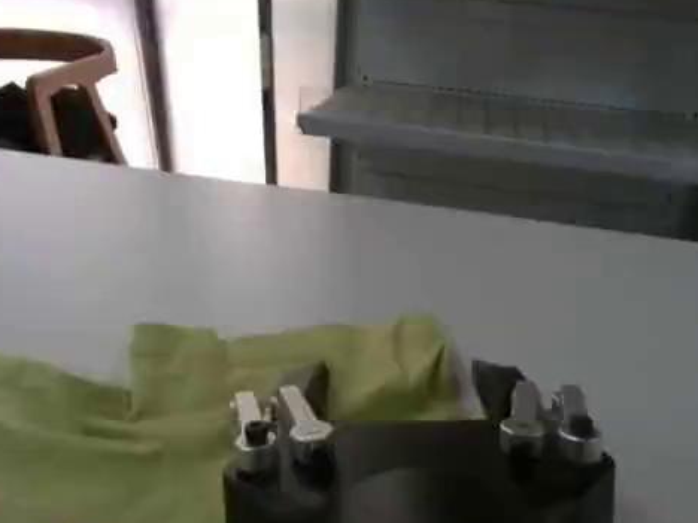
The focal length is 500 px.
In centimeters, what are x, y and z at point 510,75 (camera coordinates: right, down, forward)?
(39.2, -45.0, 117.2)

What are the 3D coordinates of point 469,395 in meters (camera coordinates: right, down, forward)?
(0.055, 0.062, 0.221)

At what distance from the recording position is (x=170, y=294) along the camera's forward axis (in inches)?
11.22

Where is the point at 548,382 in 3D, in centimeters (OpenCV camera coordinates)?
(9.6, 5.8, 22.8)

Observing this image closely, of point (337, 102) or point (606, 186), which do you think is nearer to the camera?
point (337, 102)

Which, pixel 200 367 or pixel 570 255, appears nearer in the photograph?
pixel 200 367

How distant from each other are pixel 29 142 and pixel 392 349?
1453 mm

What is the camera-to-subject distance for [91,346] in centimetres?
24.4

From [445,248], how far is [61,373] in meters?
0.238

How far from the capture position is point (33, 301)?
0.904ft

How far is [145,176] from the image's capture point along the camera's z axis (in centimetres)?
44.9

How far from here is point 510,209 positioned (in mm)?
1289

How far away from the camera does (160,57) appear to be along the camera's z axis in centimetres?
165.4

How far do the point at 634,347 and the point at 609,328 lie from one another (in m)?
0.019

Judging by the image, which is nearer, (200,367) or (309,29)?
(200,367)

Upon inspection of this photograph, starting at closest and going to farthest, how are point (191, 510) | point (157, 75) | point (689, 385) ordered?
point (191, 510)
point (689, 385)
point (157, 75)

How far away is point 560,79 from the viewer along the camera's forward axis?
3.773 feet

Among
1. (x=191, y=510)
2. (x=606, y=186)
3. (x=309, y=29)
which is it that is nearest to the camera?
(x=191, y=510)

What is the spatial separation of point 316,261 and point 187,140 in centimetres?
159.1

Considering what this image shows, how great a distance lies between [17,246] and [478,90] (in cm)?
110.7

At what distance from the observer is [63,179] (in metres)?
0.438

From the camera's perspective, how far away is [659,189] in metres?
1.164

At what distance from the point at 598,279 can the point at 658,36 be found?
1044mm
